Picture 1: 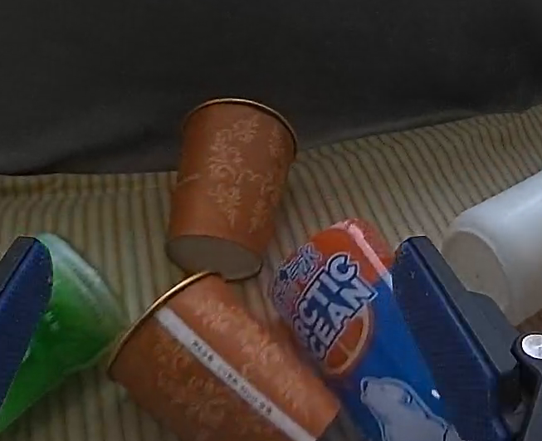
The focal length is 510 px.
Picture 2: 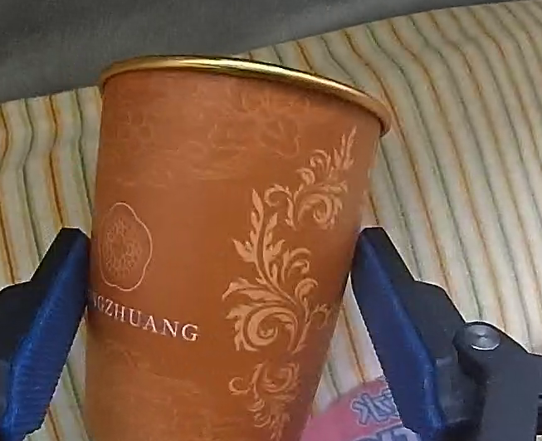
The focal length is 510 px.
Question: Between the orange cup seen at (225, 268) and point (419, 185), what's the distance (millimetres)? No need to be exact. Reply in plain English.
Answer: Estimated: 95mm.

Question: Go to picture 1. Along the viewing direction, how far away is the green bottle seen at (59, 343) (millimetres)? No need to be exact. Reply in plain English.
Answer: Close to 217mm.

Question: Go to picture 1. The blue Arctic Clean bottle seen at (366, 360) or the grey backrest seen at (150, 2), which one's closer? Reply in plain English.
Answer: That's the blue Arctic Clean bottle.

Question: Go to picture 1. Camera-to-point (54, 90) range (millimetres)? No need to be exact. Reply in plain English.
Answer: About 326mm from the camera.

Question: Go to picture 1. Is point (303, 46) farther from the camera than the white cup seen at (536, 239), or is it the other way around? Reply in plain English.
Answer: I'd go with point (303, 46).

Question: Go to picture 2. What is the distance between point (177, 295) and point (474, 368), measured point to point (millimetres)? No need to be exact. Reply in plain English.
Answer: About 55mm, straight-line.

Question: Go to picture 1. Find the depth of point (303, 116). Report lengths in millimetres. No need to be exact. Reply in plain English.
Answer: 407mm.

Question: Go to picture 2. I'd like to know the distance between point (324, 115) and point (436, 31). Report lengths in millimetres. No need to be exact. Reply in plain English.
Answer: ~111mm

